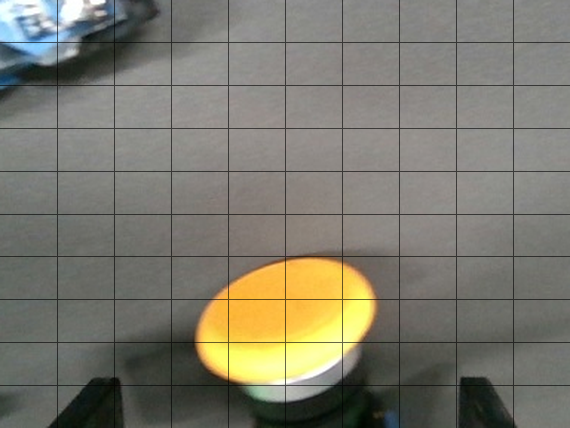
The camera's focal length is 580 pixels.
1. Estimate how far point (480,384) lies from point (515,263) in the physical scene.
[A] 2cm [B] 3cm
B
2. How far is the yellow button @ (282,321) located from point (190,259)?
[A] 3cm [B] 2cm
A
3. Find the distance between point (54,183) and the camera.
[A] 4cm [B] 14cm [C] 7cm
B
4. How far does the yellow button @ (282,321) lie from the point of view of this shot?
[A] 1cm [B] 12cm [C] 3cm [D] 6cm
B
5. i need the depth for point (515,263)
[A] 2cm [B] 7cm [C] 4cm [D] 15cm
D
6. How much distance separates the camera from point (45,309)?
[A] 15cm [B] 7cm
A
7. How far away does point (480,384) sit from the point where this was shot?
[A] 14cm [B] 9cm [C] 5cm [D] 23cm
A
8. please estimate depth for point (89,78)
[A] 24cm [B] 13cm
B
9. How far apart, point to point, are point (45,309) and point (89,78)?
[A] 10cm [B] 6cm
B
